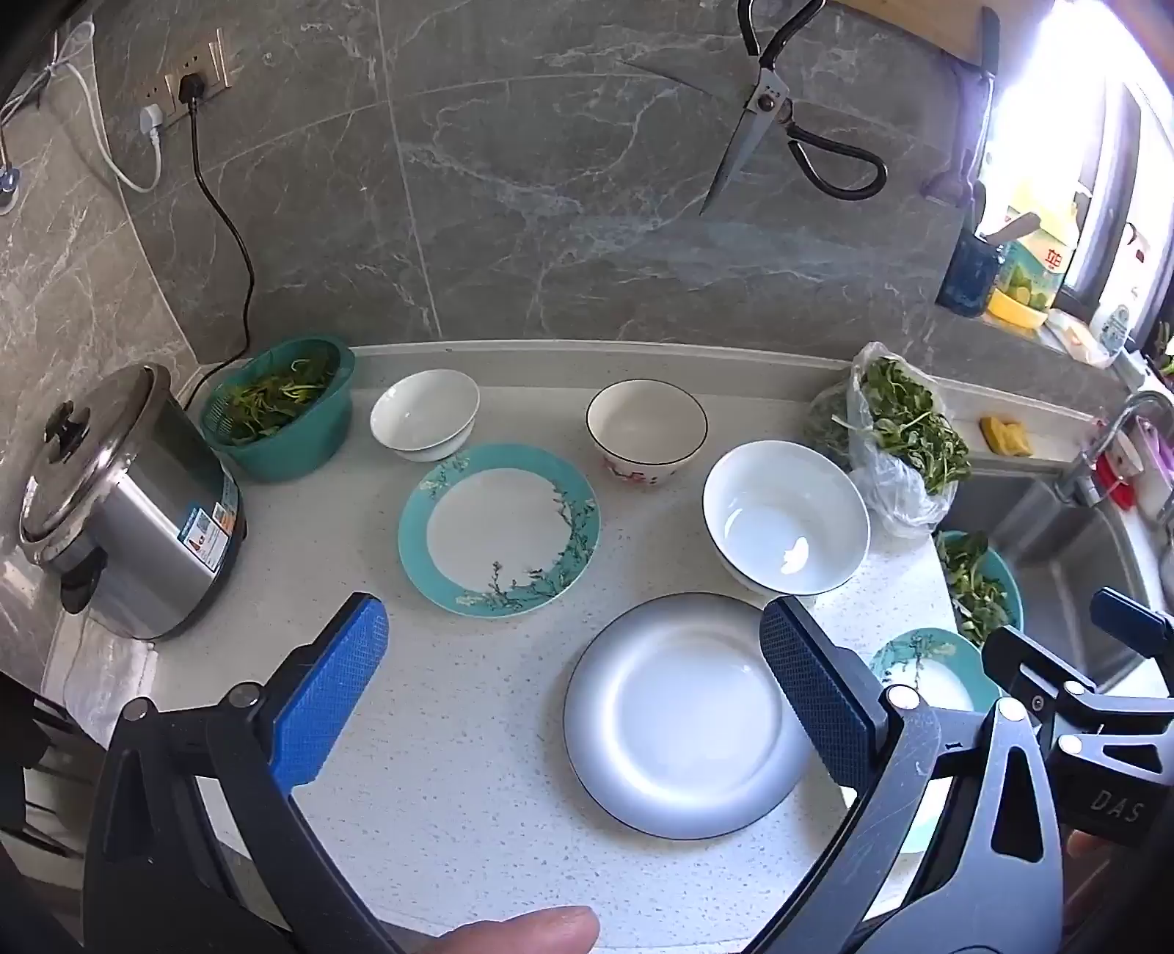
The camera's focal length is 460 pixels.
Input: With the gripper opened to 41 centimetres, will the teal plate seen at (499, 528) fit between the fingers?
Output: yes
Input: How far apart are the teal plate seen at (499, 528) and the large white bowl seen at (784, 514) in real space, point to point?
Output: approximately 27.4 centimetres
